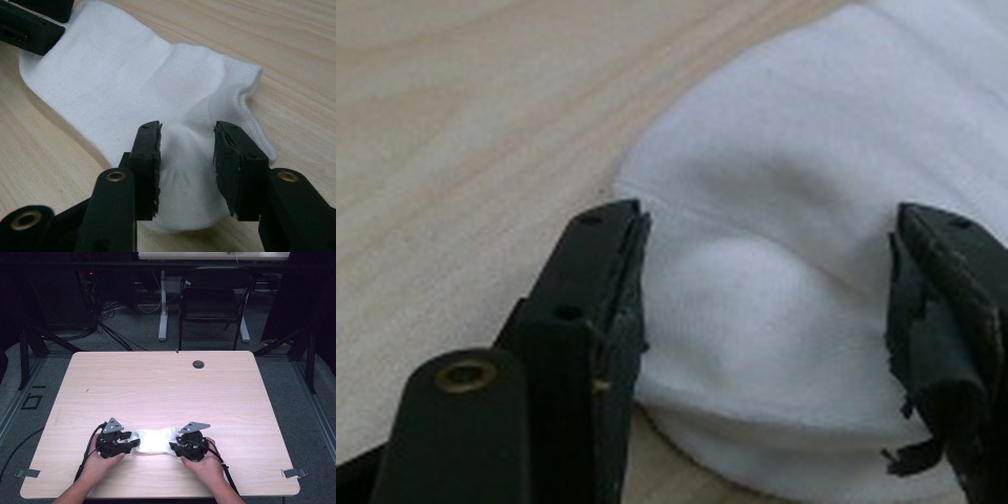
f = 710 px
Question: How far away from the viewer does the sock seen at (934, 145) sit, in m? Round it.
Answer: 0.11

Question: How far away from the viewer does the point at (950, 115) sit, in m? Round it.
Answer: 0.12

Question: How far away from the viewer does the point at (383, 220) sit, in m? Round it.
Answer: 0.12

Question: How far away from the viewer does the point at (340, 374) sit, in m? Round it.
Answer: 0.11

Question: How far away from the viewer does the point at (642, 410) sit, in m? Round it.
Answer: 0.09

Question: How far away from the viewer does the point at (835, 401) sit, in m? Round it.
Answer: 0.09

